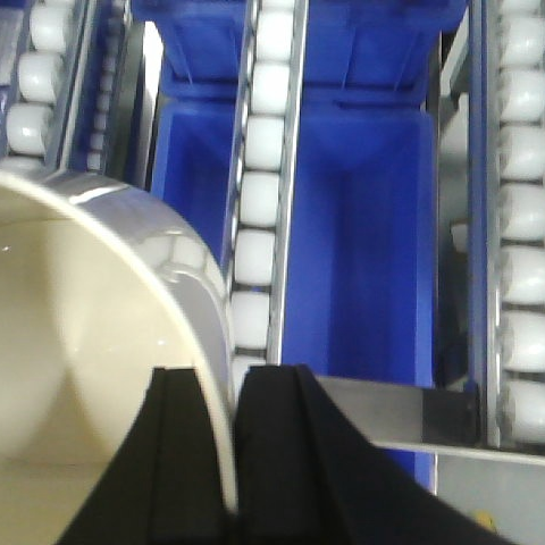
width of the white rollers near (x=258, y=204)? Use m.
0.022 m

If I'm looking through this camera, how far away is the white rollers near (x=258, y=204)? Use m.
0.336 m

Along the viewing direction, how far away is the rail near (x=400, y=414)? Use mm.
332 mm

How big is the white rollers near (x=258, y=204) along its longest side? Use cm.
3.2 cm

